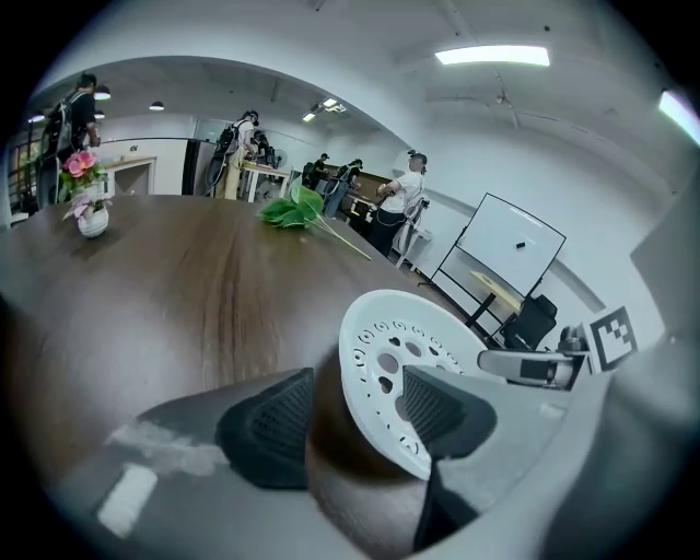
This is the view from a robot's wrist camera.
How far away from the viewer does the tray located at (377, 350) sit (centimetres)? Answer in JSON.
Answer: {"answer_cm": 14.4}
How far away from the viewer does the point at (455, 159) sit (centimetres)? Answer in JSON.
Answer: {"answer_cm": 209.4}
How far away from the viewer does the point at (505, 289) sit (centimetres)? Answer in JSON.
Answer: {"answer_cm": 177.1}
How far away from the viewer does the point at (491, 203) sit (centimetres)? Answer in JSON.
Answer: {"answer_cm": 170.1}
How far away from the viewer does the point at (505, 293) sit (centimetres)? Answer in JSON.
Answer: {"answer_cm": 145.7}
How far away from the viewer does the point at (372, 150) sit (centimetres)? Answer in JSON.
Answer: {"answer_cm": 355.0}
